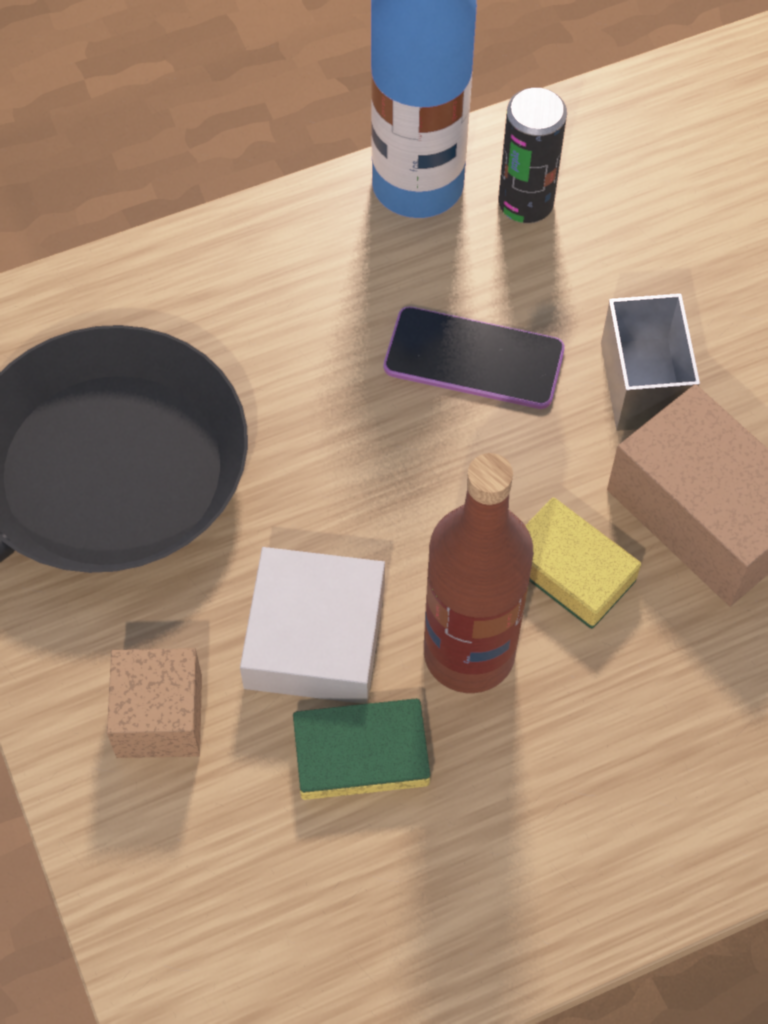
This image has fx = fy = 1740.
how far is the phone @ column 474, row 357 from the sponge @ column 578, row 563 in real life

0.8 feet

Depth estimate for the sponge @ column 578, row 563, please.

4.7 feet

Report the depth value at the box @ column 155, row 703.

4.4 feet

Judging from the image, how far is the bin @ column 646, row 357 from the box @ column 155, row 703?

1.8 feet

